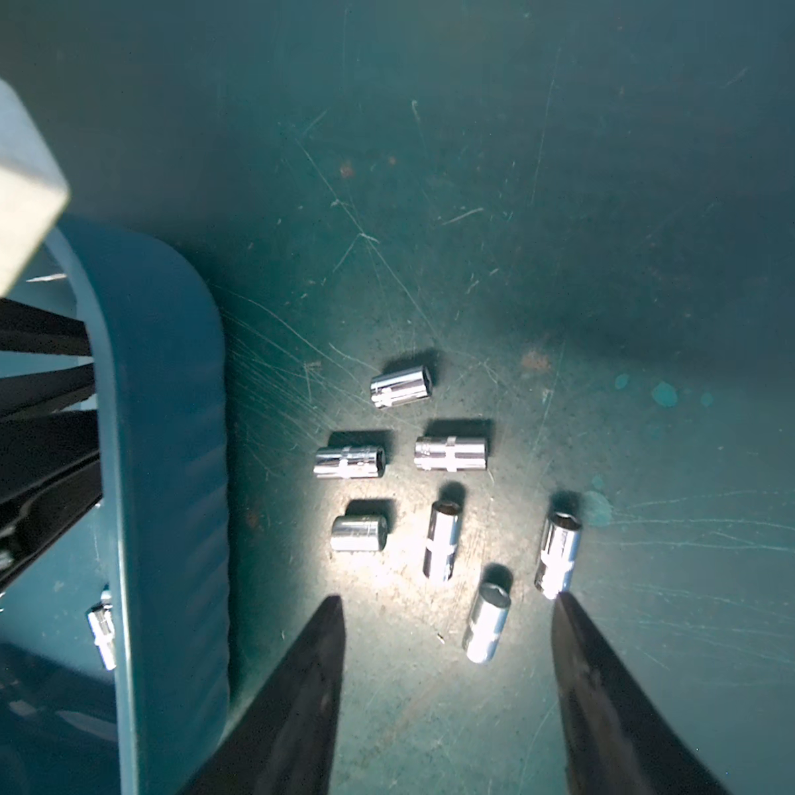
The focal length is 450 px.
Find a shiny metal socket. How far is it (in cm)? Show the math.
Location: (397, 387)
Edge pixels: (370, 394), (430, 380)
Span in pixels = sqrt((430 - 370)^2 + (394 - 380)^2) = 62 px
Real span: about 2.3 cm
Distance = focal length * real span / span in pixels = 450 * 2.3 / 62 = 16.7 cm
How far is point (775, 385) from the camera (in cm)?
14.8
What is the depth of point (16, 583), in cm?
21.9
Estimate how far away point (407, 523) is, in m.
0.179
